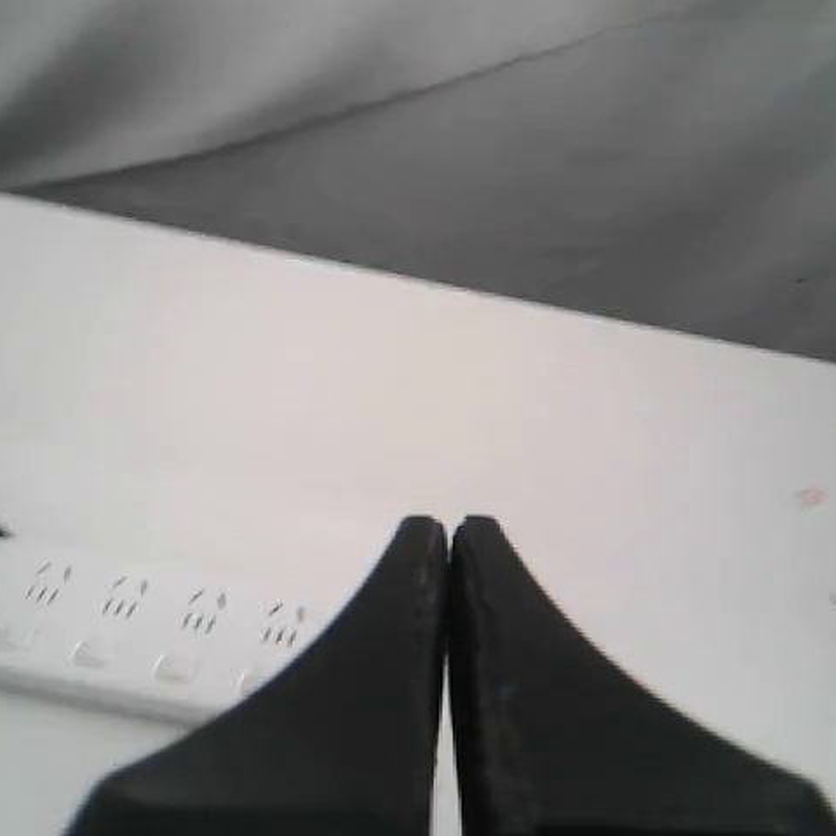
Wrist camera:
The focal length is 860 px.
**Question:** Along the approach axis only, how far from the fingertips to the switch at (173,669)? Measure in cm. Number only.
**Answer:** 24

**Question:** To get my fingers lined up with the switch at (173,669), which way and how far do I move sideways? Measure in cm.
**Answer:** 13 left

**Question:** How far must you still advance to be level with the power strip at (157,640)? Measure in cm. Number only.
**Answer:** 26

**Question:** how far is the switch at (173,669) off the gripper line vertically in the hand cam
Measure in cm.
**Answer:** 20 down

**Question:** How far left or right of the fingertips is the power strip at (157,640)? Measure in cm.
**Answer:** 14 left

**Question:** In the picture from the camera on the wrist, what's the up/down difference between the power strip at (157,640) and the gripper's direction line? Measure in cm.
**Answer:** 20 down

